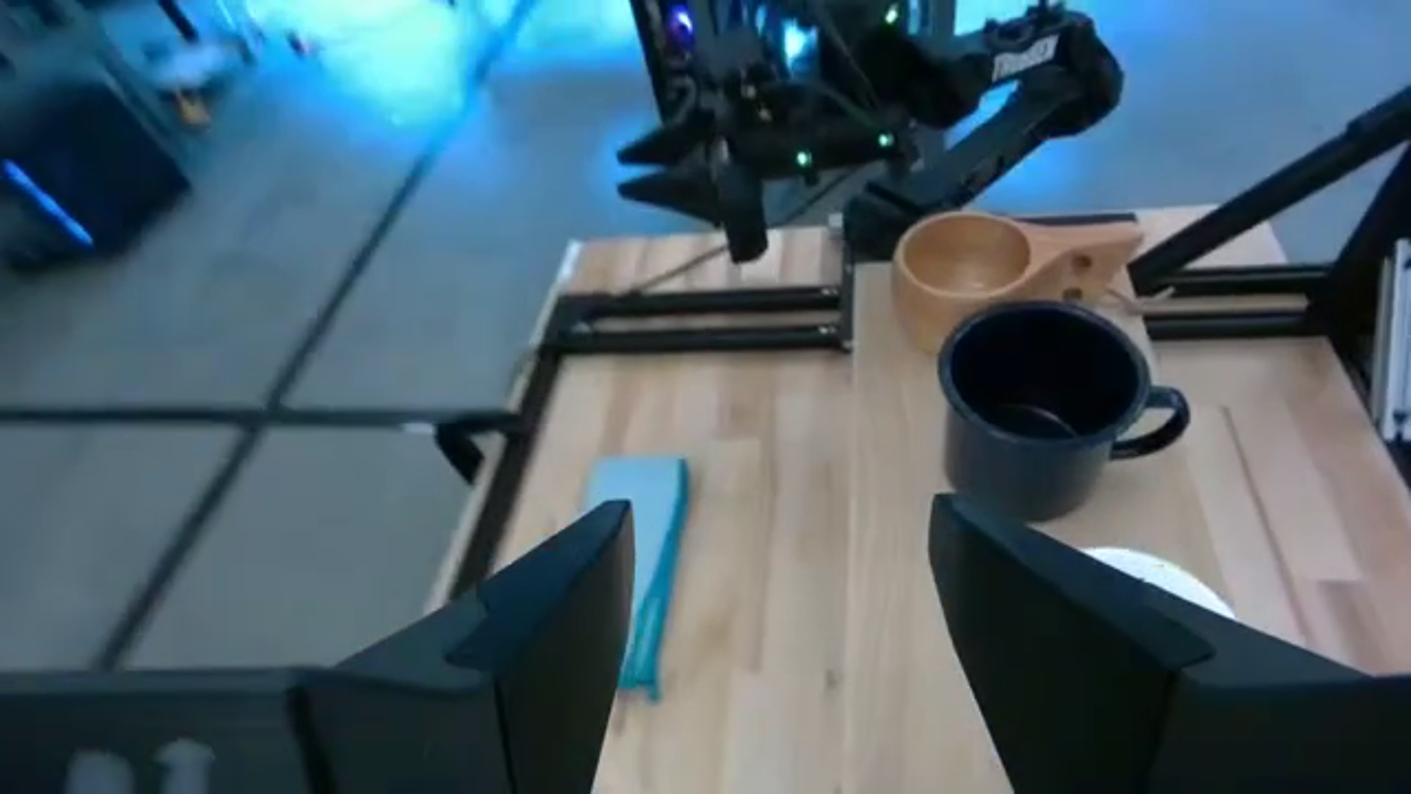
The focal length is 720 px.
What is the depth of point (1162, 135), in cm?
204.9
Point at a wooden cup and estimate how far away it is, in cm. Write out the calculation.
Location: (977, 261)
Edge pixels: (894, 296), (1127, 223)
Size in the image = sqrt((1127 - 894)^2 + (296 - 223)^2) = 244 px
Real size ≈ 15.9 cm
Depth = focal length * real size / size in the image = 720 * 15.9 / 244 = 46.9 cm
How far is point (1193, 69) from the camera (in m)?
2.22
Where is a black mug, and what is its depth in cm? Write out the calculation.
Location: (1046, 376)
Edge pixels: (946, 463), (1129, 341)
Size in the image = sqrt((1129 - 946)^2 + (463 - 341)^2) = 220 px
Real size ≈ 11.3 cm
Depth = focal length * real size / size in the image = 720 * 11.3 / 220 = 37.0 cm
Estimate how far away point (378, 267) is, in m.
2.37
